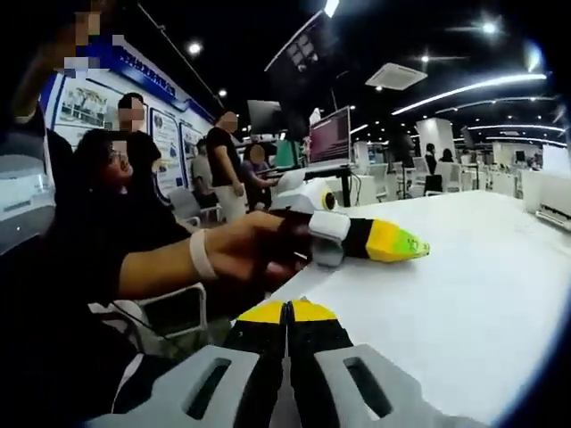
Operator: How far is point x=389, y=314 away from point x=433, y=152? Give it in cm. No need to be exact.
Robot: 403 cm
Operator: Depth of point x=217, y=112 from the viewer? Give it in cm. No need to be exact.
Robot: 380 cm
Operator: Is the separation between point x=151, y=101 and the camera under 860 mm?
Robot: No
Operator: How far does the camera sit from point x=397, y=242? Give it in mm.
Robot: 130 mm
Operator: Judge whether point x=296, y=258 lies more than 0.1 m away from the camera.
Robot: Yes
